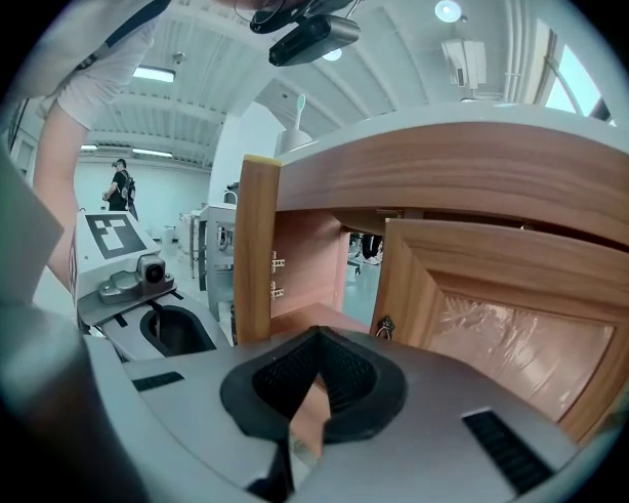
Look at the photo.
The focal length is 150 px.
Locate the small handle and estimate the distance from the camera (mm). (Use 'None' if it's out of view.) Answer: (x=384, y=327), 124 mm
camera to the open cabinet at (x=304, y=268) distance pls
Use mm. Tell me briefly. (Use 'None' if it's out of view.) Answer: Around 447 mm.
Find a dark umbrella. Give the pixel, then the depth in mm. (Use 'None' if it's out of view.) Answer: None
